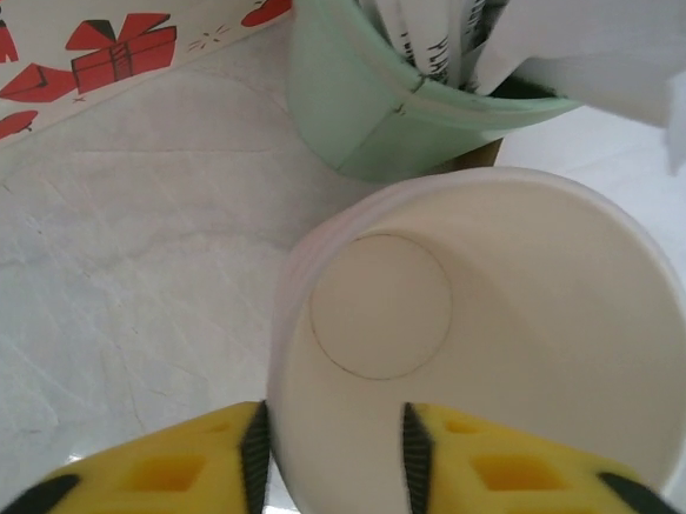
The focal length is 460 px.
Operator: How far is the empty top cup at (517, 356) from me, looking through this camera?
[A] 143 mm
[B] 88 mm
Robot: A
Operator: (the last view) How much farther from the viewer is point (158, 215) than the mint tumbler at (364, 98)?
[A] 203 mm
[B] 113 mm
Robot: B
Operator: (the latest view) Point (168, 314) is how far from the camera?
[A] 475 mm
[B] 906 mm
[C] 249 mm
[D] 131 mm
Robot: C
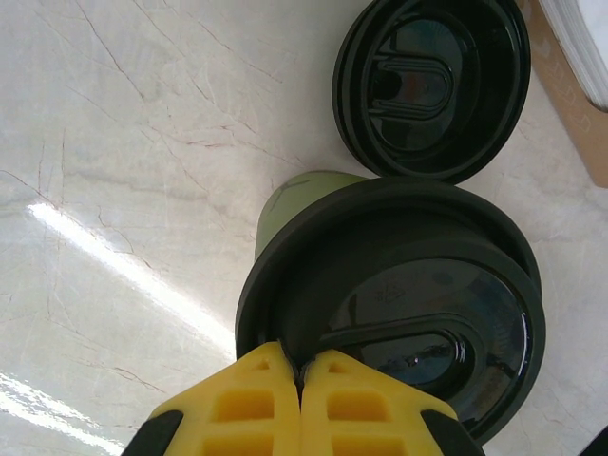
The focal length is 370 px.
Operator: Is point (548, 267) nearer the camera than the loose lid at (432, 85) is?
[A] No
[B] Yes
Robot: A
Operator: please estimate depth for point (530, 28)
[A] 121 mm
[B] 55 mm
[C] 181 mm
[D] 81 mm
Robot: C
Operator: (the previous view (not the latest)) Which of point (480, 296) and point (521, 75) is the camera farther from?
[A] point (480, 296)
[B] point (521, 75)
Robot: A
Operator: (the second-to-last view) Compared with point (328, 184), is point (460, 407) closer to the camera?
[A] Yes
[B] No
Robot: A
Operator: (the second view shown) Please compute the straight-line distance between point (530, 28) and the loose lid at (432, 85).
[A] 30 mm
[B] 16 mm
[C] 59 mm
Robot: C
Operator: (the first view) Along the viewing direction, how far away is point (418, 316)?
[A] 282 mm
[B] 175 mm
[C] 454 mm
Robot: B
